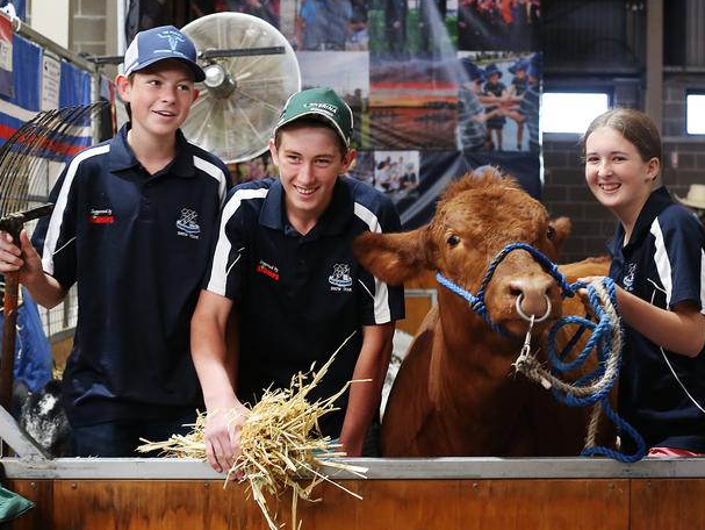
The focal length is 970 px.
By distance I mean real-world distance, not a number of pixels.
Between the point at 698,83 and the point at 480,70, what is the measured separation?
4.83 m

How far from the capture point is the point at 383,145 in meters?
10.7

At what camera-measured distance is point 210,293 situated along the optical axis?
2.97 metres

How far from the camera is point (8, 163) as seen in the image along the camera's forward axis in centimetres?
336

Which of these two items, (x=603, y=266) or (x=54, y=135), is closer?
(x=54, y=135)

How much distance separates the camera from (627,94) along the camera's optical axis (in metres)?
13.9

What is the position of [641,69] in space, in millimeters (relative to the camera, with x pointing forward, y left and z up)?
(13826, -4140, 2802)

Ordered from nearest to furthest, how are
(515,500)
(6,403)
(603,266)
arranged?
(515,500) < (6,403) < (603,266)

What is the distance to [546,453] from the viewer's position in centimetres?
328

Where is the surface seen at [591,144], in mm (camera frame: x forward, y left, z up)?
(2986, -739, 372)

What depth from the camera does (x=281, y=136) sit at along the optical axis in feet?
9.81

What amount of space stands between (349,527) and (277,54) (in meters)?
4.71

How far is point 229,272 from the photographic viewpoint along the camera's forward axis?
296 centimetres

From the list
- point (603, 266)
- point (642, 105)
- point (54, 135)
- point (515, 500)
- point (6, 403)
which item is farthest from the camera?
point (642, 105)

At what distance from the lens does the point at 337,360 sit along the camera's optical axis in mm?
3140

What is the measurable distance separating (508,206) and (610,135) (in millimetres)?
400

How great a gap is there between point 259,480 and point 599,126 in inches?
60.6

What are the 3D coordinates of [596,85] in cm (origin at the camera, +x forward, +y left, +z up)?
(1403, -354, 261)

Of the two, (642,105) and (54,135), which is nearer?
(54,135)

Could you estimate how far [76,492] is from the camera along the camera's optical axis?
2383mm

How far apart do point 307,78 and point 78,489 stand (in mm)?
8508

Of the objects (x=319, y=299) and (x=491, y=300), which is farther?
(x=319, y=299)

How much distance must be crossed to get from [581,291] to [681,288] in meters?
0.33
